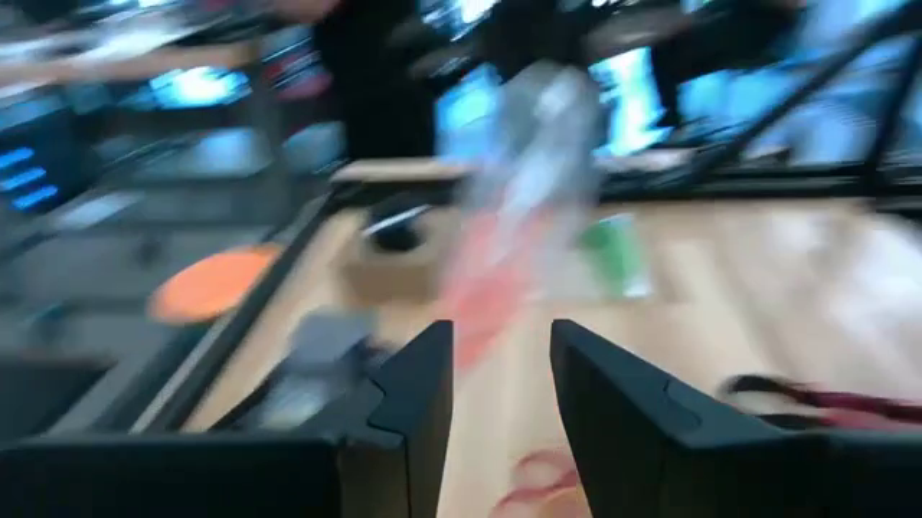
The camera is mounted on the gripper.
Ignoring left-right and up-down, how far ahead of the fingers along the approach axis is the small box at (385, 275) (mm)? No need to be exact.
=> 364
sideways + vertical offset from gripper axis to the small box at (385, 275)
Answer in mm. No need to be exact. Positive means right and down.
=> (-95, 126)
